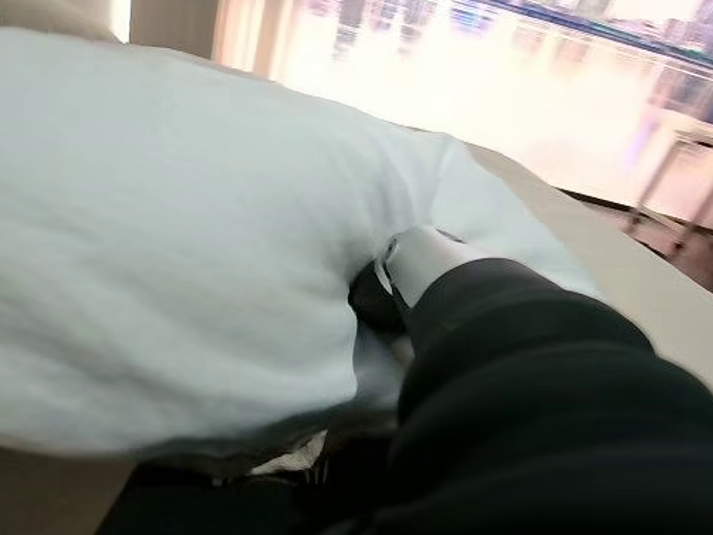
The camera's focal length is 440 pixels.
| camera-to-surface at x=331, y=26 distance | 2.59m |
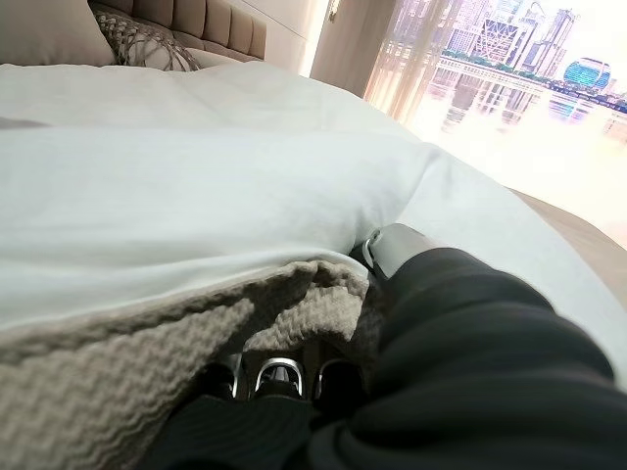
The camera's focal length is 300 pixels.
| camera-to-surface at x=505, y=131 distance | 2.35m |
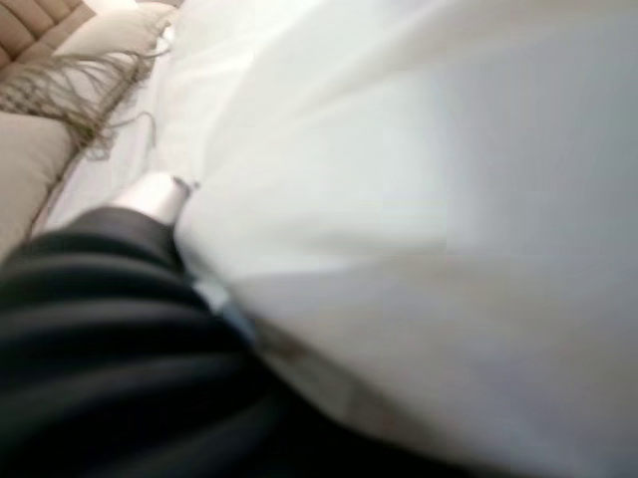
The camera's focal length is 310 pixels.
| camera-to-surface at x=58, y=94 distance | 0.82m |
